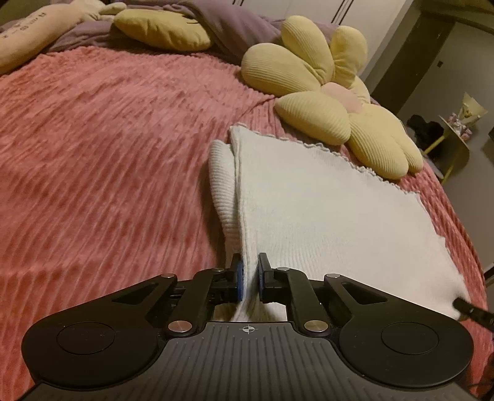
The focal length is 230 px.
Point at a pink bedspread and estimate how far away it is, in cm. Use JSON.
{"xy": [108, 160], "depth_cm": 22.4}
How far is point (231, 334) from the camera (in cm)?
5.9
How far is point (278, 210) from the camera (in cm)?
21.1
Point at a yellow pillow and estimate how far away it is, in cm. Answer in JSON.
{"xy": [161, 29], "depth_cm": 42.2}
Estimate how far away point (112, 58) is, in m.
0.400
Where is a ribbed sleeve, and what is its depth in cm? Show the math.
Pixel: (221, 182)
Endpoints: (213, 203), (236, 201)
Apparent size = sqrt((236 - 213)**2 + (203 - 201)**2) = 23 px
Real size ~ 2.0 cm
Distance from the camera = focal length * real size / apparent size = 230 * 2.0 / 23 = 20.0 cm
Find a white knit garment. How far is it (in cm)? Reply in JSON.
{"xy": [327, 197], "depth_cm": 26.0}
